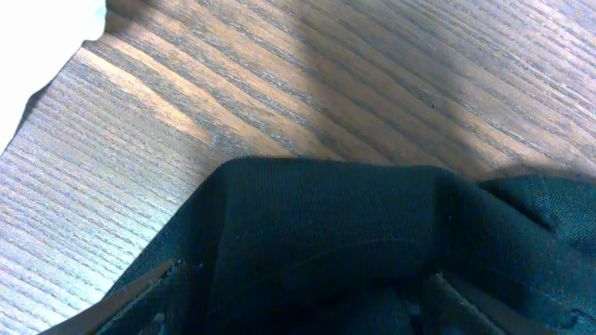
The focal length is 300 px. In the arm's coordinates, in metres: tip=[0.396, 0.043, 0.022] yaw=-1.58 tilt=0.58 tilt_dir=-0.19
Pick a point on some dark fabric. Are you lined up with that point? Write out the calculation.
Dark fabric: at (311, 240)
Spot straight below the gripper: (291, 262)
Gap right in the image ≈ 0.008 m
Gap up in the image ≈ 0.008 m
Image right, in the arm's axes = (cos(yaw), sin(yaw)) = (cos(-1.58), sin(-1.58)) = (-0.009, -1.000)
Image up, in the arm's axes = (-sin(yaw), cos(yaw)) = (1.000, -0.009)
Move = gap right * image right + gap up * image up = 0.008 * (-0.009, -1.000) + 0.008 * (1.000, -0.009) = (0.008, -0.008) m
New position = tip + move = (0.396, 0.043) + (0.008, -0.008) = (0.404, 0.035) m
Length of the move = sqrt(0.008^2 + (-0.008)^2) = 0.011 m
Lined up (within 0.02 m)? 0.011 < 0.02, so yes
